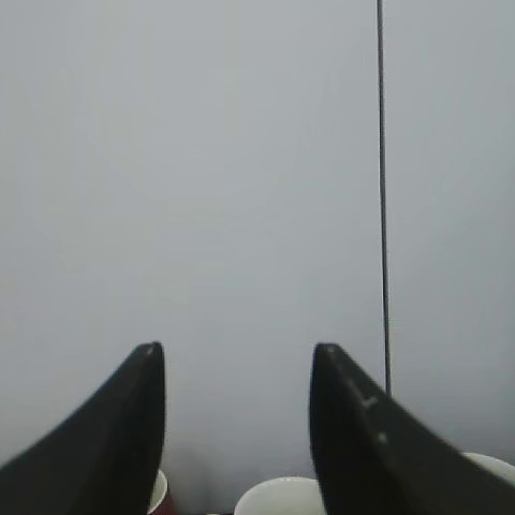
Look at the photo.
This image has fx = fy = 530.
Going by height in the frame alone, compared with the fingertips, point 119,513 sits lower.
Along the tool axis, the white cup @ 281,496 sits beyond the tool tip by 201 mm.
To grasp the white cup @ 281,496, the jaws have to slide right.
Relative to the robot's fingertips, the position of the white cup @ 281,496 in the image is lower.
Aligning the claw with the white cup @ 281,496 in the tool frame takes 39 mm right and 243 mm down.
